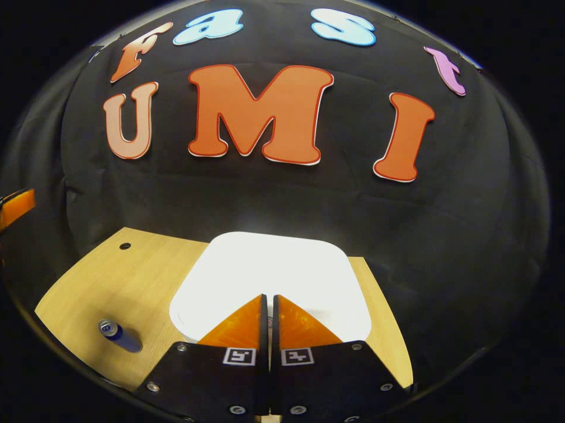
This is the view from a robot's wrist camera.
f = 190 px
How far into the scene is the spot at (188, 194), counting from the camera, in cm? About 55.3 centimetres
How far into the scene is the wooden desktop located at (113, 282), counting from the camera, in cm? About 38.5 centimetres
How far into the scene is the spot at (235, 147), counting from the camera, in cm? About 45.2 centimetres
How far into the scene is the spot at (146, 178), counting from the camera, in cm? About 52.3 centimetres
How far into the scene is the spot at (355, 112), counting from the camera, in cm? About 37.5 centimetres
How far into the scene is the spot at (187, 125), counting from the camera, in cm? About 41.6 centimetres
